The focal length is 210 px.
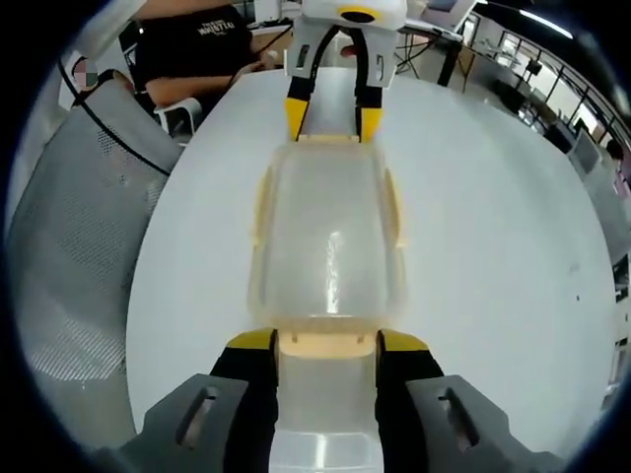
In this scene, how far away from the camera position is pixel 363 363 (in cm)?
12.0

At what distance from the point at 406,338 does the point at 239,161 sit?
0.215m

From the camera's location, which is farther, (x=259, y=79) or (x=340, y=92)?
(x=259, y=79)

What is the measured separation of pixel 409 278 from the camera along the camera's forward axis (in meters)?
0.145

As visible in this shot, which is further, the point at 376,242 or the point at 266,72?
the point at 266,72

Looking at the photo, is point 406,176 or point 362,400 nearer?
point 362,400

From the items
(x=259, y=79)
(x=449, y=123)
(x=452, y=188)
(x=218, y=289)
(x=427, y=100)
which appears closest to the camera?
(x=218, y=289)

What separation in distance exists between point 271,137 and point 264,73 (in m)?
0.267

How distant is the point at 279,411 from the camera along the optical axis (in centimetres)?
10.4

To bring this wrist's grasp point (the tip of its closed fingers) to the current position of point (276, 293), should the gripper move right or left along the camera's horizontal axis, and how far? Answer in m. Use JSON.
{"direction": "left", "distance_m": 0.044}

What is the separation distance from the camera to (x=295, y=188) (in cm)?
17.6

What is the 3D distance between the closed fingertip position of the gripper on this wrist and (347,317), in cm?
0.7

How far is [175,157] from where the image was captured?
0.212 metres

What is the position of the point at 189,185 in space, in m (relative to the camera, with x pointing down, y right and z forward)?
(-0.059, -0.144, 0.187)

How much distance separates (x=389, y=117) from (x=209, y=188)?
0.779 feet

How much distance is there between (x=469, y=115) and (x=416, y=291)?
36.8 cm

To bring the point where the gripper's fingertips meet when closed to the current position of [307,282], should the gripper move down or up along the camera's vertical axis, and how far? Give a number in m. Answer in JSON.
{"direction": "up", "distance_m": 0.026}

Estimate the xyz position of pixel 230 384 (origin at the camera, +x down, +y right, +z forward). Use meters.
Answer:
(0.051, -0.033, 0.055)

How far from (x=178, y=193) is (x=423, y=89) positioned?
0.452 m

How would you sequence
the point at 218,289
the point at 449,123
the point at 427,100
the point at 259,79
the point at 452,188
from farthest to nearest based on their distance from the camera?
the point at 259,79 > the point at 427,100 > the point at 449,123 > the point at 452,188 > the point at 218,289

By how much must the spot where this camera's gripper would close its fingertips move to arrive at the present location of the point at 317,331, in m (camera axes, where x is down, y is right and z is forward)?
(0.002, -0.015, -0.006)

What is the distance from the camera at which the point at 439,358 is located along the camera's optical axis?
0.388ft

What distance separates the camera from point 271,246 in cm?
15.3

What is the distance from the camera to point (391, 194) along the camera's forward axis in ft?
0.540

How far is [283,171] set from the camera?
0.601 ft

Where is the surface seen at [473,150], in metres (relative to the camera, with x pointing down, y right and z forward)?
(-0.127, 0.212, 0.219)
